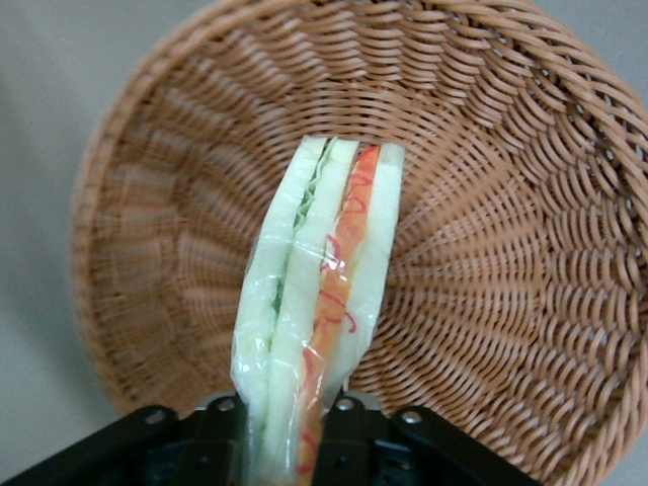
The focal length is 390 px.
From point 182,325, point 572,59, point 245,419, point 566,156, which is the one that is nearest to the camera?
point 245,419

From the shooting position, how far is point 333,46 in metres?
0.189

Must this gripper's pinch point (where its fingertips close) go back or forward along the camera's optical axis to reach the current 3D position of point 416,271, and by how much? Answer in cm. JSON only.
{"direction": "forward", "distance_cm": 5.6}

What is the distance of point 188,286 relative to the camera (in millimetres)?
246

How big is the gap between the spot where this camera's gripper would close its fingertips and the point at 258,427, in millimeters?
44

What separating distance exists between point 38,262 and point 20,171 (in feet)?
0.211

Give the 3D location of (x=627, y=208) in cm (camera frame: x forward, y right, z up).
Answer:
(16.4, 12.6, 1.7)

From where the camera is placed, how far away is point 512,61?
166 mm

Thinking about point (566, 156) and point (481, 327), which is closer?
point (566, 156)

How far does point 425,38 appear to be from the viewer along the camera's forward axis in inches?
6.88

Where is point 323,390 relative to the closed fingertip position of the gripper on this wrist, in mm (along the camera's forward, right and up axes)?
(-38, 11, 7)

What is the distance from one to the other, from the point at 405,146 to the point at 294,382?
137mm

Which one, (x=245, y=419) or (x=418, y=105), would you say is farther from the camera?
(x=418, y=105)

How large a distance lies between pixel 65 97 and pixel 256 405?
0.246m

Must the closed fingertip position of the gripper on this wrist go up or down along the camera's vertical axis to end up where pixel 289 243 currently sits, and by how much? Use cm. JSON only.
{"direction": "up", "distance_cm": 5.4}

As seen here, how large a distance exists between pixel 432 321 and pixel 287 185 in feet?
0.394

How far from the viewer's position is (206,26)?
17.6 cm

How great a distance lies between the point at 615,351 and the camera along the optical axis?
17.8cm

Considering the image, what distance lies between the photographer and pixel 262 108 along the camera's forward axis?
0.725 ft

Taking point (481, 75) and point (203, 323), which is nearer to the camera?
point (481, 75)

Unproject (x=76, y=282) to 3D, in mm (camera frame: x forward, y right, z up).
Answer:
(213, -136, -19)

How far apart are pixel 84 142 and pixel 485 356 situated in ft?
0.931

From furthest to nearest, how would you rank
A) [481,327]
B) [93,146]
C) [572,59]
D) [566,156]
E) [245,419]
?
[481,327]
[93,146]
[566,156]
[572,59]
[245,419]

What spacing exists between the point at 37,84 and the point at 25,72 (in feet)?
0.035

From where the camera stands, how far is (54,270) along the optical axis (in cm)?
27.9

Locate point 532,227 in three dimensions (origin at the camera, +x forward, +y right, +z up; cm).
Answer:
(20.5, 10.8, 1.1)

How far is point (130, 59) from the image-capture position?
24.1 centimetres
